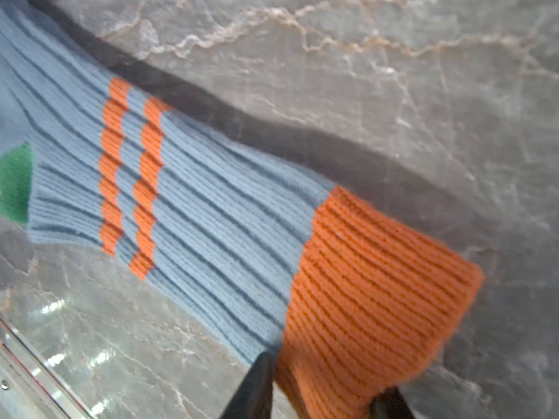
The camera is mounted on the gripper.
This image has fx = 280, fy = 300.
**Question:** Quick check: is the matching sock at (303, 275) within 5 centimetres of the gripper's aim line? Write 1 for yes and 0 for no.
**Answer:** 1

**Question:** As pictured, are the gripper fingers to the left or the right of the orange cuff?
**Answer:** left

